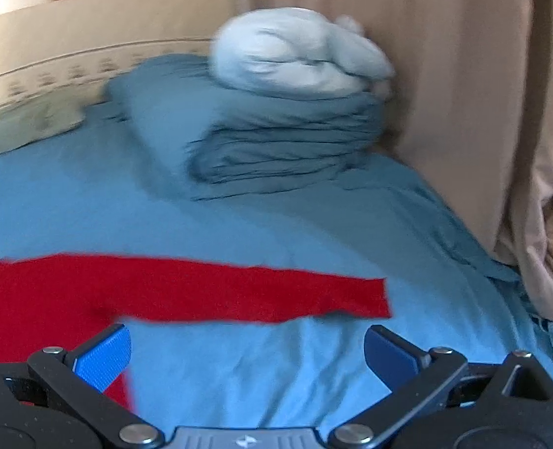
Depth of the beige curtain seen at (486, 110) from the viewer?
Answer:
54.4 cm
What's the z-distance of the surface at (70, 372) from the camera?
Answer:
7.2 cm
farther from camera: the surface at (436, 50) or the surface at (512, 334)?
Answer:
The surface at (436, 50)
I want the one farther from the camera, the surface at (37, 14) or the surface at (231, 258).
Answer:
The surface at (37, 14)
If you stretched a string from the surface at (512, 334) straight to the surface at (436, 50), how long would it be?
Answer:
55.0 cm
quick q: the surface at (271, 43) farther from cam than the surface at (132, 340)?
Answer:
Yes
